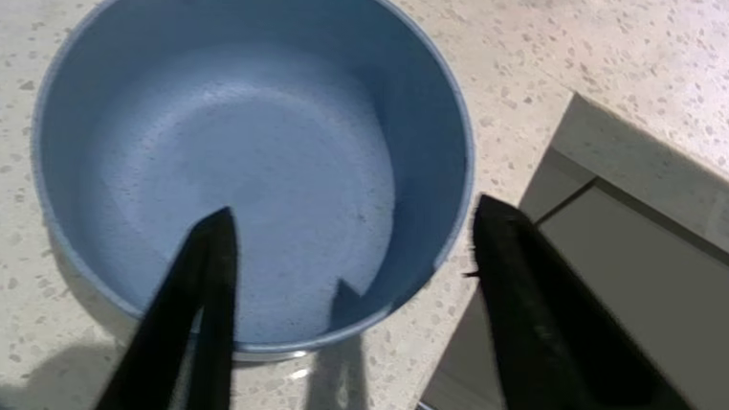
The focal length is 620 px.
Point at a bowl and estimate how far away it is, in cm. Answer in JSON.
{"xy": [252, 147], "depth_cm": 21.8}
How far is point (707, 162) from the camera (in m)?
0.256
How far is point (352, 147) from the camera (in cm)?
22.1
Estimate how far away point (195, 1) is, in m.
0.195
